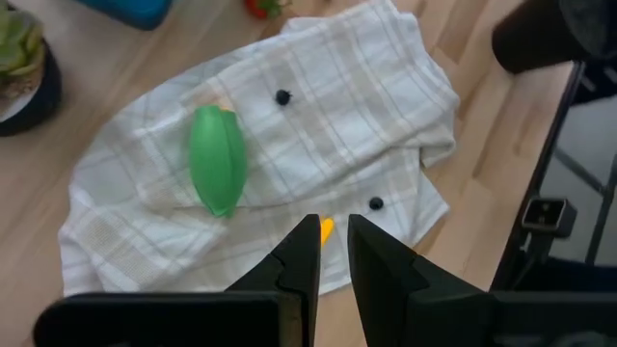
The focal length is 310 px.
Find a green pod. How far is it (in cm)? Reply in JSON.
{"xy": [217, 149], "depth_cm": 24.2}
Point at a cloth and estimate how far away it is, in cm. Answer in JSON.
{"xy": [339, 146], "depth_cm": 32.6}
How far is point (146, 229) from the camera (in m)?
0.24
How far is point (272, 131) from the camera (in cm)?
29.6
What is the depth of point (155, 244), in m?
0.24
